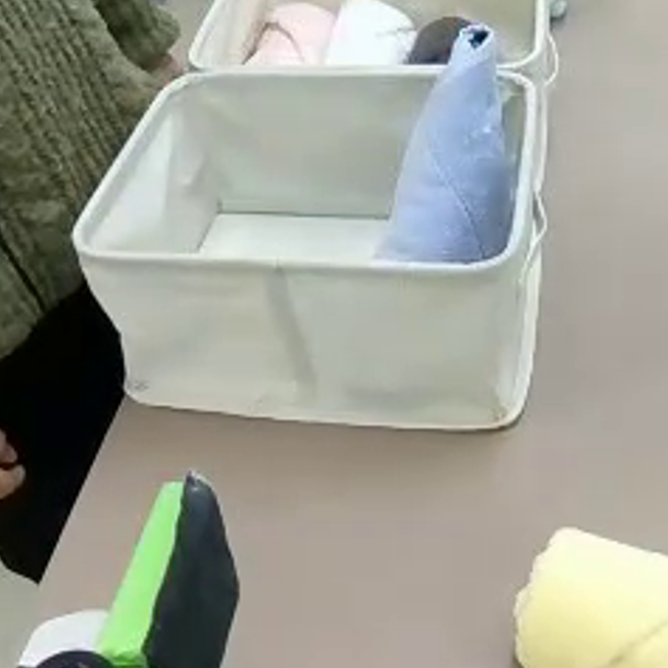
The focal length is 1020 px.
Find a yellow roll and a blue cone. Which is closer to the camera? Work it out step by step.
Yellow roll: at (666, 627), depth ~ 44.8 cm
Blue cone: at (455, 156), depth ~ 66.2 cm
Compare the depths: 44.8 < 66.2
Closer: yellow roll
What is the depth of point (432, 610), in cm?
54.9
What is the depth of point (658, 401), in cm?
65.2
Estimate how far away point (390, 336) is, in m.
0.606
